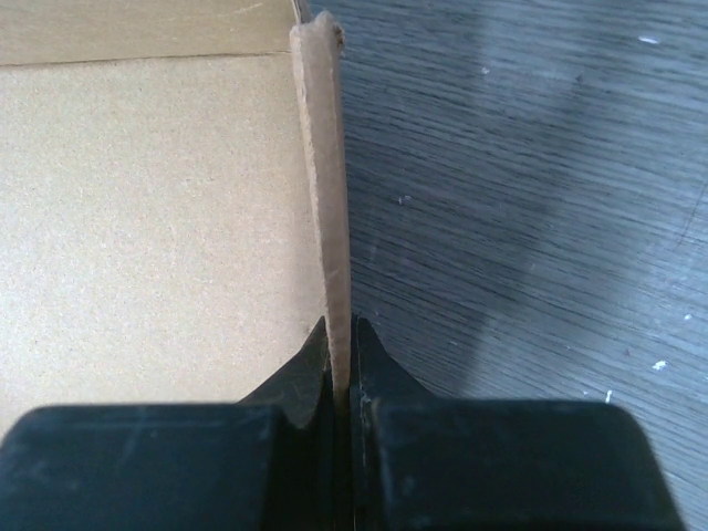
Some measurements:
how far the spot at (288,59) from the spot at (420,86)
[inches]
1.6 inches

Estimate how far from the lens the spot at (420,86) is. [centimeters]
13.1 centimeters

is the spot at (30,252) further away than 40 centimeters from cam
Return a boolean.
false

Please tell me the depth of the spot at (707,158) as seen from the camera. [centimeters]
10.6 centimeters

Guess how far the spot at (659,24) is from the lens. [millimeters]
100 millimeters

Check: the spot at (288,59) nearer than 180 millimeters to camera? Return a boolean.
true

